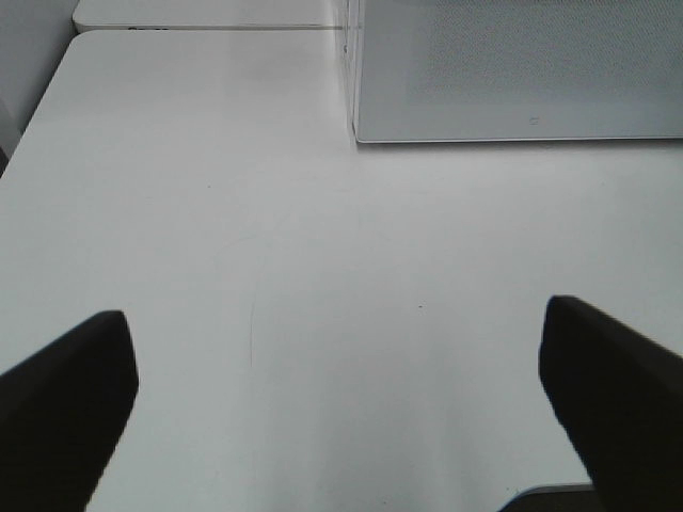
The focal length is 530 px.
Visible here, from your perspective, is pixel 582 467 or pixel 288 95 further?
pixel 288 95

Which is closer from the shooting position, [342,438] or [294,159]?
[342,438]

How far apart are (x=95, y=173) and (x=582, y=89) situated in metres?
0.451

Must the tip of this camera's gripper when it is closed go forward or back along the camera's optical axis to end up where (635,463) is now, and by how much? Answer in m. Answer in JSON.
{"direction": "back", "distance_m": 0.029}

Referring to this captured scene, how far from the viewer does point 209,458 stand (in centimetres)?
33.2

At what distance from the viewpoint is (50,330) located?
15.30 inches

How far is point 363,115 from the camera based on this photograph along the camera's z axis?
481 mm

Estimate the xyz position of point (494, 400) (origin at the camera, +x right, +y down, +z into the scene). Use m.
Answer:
(0.105, 0.113, 0.358)

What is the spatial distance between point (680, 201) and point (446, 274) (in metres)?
0.235

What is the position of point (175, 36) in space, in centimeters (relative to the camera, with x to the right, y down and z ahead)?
(-20.2, -24.1, 65.3)

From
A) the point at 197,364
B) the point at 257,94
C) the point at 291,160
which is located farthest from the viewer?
the point at 257,94

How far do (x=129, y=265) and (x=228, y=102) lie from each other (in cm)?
22.3

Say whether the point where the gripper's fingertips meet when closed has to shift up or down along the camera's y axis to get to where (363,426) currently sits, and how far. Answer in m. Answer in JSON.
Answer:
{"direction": "down", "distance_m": 0.095}

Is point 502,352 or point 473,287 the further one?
point 473,287

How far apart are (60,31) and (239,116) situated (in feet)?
0.895

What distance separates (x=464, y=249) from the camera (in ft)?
1.444

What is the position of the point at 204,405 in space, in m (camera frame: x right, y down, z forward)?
(-0.090, 0.115, 0.353)

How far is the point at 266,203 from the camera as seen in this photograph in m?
0.474

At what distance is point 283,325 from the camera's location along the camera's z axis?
0.393 meters

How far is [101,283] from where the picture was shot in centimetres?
41.6

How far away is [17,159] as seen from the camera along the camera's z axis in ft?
1.661

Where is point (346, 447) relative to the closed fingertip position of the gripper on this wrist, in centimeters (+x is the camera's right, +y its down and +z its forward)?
(0.4, 10.5, 21.6)

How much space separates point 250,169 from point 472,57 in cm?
22.2

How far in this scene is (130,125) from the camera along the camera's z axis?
1.780 feet

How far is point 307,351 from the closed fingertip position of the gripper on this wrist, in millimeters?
266

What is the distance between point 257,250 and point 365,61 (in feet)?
0.596

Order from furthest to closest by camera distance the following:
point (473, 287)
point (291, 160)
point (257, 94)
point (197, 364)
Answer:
1. point (257, 94)
2. point (291, 160)
3. point (473, 287)
4. point (197, 364)
